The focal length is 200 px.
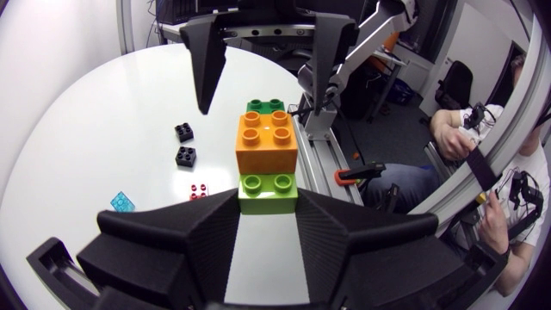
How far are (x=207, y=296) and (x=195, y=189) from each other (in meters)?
0.27

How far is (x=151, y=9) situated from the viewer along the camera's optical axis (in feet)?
3.44

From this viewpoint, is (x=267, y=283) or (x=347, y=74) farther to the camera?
(x=347, y=74)

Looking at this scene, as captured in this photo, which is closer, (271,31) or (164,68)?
(271,31)

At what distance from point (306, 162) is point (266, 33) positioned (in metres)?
0.25

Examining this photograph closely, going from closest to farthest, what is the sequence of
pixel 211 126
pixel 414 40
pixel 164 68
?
1. pixel 211 126
2. pixel 164 68
3. pixel 414 40

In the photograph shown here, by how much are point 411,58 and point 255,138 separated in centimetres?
328.0

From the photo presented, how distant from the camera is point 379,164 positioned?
0.32 metres

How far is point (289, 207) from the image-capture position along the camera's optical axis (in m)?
0.11

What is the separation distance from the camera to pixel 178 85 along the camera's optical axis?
20.42 inches

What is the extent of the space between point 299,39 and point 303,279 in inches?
12.01

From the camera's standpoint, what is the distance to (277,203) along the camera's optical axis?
10.6 centimetres

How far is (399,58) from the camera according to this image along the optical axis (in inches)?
86.26

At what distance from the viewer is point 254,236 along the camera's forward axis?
10.70 inches

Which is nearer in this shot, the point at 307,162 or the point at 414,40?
the point at 307,162

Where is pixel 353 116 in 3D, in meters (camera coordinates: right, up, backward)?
(0.840, 0.223, -1.748)

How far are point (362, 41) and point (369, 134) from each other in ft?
5.01

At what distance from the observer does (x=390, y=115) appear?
1938 millimetres

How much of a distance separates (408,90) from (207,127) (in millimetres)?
2763

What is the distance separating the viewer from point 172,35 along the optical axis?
1053 mm

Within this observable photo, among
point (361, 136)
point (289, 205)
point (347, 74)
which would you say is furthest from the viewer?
point (361, 136)

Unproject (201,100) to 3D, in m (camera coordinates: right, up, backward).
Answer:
(-0.046, 0.028, -0.132)

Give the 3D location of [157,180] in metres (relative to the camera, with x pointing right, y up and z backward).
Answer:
(-0.194, -0.072, -0.307)
